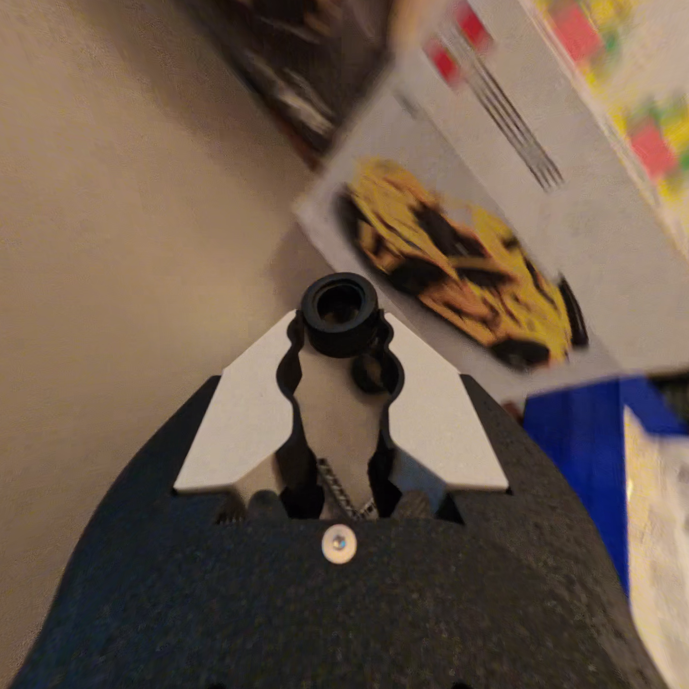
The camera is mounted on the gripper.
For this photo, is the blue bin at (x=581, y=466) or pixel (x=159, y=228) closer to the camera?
pixel (x=159, y=228)

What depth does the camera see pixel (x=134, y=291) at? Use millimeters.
188

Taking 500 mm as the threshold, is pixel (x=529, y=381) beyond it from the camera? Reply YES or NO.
NO

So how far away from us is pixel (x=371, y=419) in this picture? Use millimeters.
250

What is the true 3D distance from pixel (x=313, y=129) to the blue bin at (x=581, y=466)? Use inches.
16.4

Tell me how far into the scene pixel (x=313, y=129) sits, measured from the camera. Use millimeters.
300

